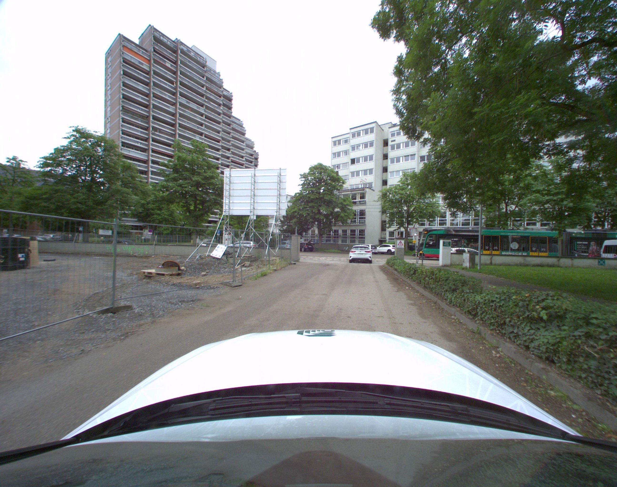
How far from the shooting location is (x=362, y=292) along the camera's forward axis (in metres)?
6.96

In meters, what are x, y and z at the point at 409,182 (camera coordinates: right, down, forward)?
(2.88, -1.76, 6.88)

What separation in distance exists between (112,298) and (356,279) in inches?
310

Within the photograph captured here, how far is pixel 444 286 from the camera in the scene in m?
5.61

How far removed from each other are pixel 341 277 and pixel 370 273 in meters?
2.03

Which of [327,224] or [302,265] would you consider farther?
[327,224]

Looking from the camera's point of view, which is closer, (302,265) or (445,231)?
(302,265)

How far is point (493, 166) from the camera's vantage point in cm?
502

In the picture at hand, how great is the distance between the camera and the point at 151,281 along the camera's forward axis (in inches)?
332

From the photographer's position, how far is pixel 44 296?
5.99 metres

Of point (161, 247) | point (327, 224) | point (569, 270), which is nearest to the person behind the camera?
point (569, 270)

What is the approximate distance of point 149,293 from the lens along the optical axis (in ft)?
22.4

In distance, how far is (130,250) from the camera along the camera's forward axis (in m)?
19.5

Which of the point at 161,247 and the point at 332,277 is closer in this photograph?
the point at 332,277

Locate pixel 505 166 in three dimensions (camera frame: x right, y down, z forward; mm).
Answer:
(4000, -1554, 4804)

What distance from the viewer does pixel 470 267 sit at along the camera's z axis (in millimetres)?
13208

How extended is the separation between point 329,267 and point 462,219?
38719mm

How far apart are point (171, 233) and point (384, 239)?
52.5 metres

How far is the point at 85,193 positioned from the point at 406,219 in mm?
41913

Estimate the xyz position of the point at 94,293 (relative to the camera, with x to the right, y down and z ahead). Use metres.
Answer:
(-6.14, 1.42, 6.50)

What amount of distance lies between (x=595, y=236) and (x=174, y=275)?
113 feet

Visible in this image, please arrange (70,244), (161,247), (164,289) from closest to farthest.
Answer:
1. (164,289)
2. (161,247)
3. (70,244)

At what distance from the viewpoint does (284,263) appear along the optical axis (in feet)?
47.2
